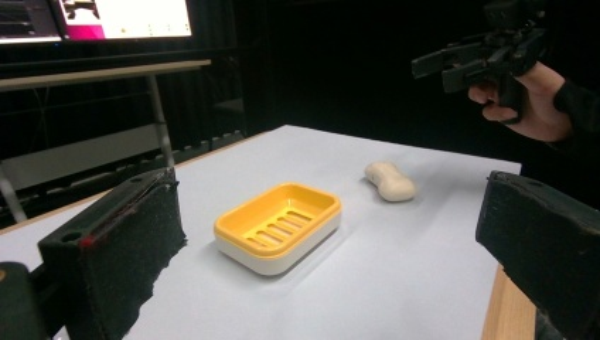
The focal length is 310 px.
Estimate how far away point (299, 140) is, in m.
0.678
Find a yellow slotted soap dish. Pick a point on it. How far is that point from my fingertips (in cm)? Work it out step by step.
Where the fingertips would meet: pixel (326, 190), depth ≈ 11.4 cm
Yellow slotted soap dish: pixel (268, 231), depth ≈ 34.7 cm
Forward = object depth − fingertip depth = 34.7 − 11.4 = 23.3 cm
Right of the fingertips ≈ -4.6 cm
Down from the fingertips ≈ 6.2 cm
Distance = √(forward² + right² + down²) = √(23.3² + (-4.6)² + 6.2²) = 24.5 cm
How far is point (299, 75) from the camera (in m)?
1.214
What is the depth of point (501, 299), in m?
0.260
